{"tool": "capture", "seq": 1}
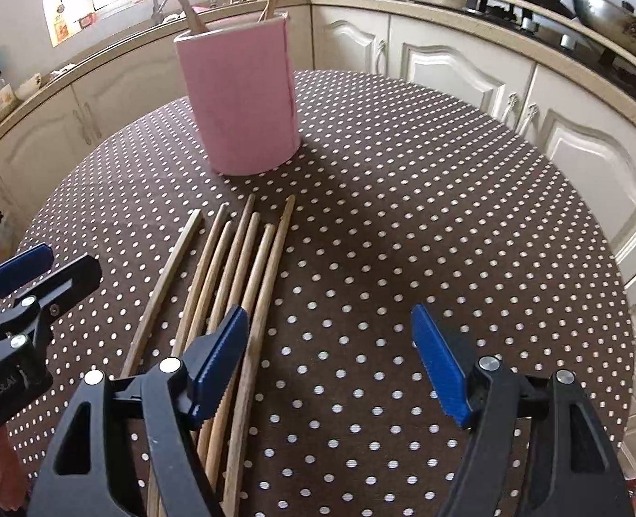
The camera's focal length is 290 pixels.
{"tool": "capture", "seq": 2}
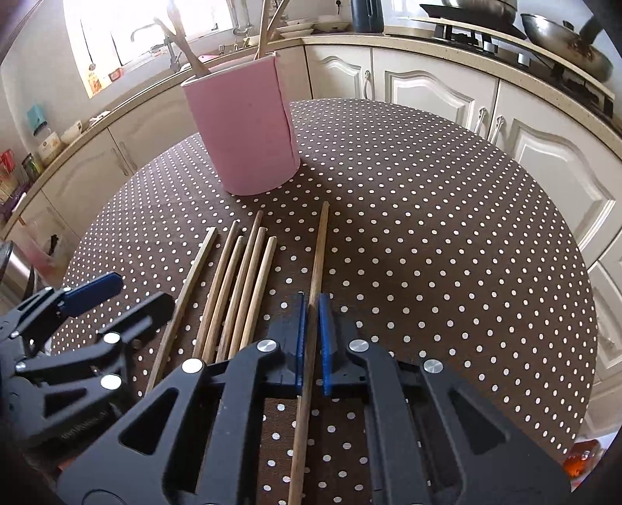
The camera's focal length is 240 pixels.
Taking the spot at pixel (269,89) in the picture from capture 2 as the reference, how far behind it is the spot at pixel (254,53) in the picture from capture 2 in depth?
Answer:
about 567 millimeters
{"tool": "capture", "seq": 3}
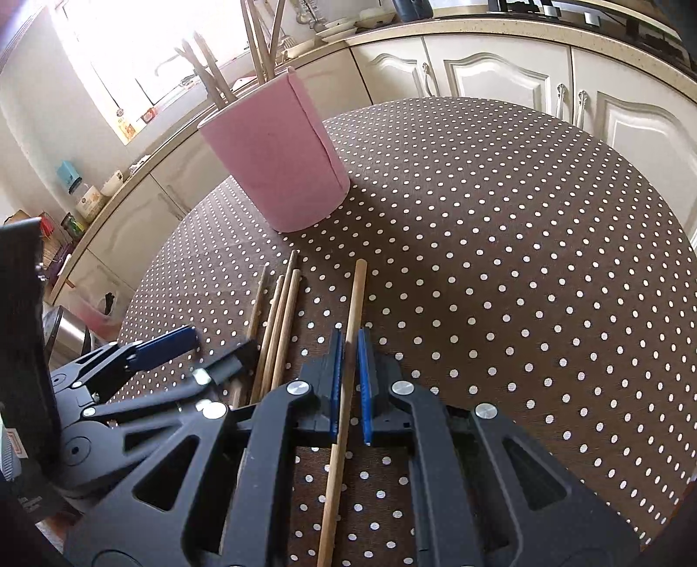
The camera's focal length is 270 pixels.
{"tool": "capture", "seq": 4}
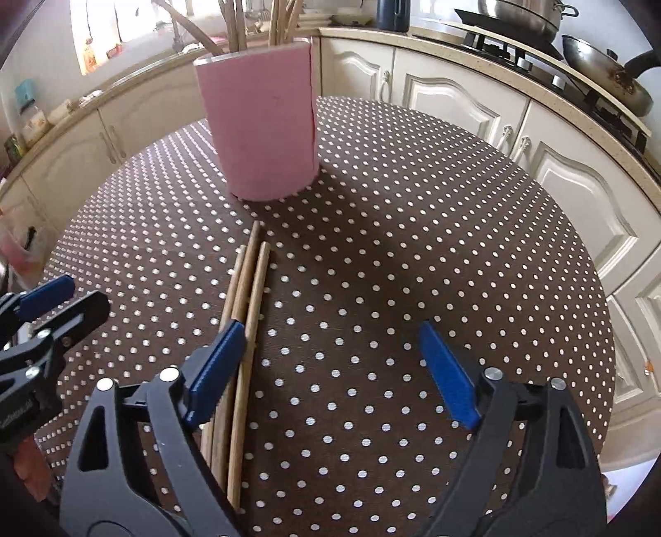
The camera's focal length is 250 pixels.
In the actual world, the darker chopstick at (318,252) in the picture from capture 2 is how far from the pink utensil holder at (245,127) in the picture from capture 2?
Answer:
about 104 millimeters
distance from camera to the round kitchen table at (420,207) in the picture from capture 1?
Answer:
about 175 millimeters
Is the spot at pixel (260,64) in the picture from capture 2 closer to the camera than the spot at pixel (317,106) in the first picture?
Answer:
yes
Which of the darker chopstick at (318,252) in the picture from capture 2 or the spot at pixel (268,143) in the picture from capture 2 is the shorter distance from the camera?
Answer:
the darker chopstick at (318,252) in the picture from capture 2
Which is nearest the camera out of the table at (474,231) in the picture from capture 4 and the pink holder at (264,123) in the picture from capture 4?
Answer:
the pink holder
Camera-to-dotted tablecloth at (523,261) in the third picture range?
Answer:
about 121 millimeters
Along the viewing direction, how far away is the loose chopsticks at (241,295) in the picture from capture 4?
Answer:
about 133 millimeters
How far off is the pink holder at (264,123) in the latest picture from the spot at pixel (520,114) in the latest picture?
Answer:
about 540 millimeters
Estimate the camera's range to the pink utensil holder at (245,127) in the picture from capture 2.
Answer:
about 157 millimeters
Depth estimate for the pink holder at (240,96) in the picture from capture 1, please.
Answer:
about 154 millimeters
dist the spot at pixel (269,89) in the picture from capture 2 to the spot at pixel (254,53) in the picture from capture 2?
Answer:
about 871 millimeters
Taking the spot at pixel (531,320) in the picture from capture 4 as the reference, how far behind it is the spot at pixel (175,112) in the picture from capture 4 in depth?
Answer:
about 539 millimeters
